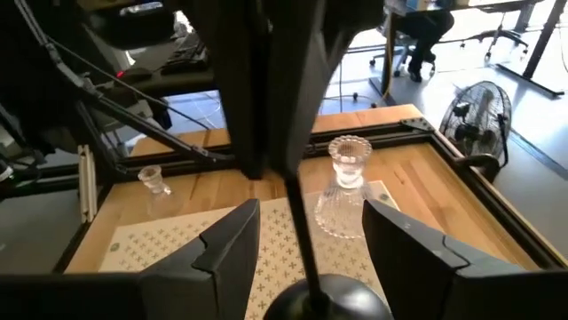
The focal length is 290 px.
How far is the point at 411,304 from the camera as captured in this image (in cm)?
7.4

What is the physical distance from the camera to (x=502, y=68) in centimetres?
321.3

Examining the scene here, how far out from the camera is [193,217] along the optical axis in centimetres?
33.5

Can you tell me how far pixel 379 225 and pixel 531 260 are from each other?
490 millimetres

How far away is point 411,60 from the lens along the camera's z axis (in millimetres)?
3095

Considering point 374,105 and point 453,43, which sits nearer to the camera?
point 374,105

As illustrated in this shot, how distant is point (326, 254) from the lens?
11.13 inches

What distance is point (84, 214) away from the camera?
0.558 m

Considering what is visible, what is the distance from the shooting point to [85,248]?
0.505 metres

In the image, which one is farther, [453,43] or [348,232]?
[453,43]

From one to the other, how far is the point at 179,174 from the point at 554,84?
3635mm

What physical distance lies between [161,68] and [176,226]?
0.851 meters

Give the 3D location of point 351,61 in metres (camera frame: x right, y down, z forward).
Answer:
(0.766, -1.236, 3.577)

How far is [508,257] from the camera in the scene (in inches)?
17.04

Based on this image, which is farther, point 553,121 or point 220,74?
point 553,121

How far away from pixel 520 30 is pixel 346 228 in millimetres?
4671

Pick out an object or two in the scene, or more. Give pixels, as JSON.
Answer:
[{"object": "ribbed clear glass holder", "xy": [344, 182]}]

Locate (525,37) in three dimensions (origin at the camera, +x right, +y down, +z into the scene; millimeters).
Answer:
(2904, -1515, 3497)
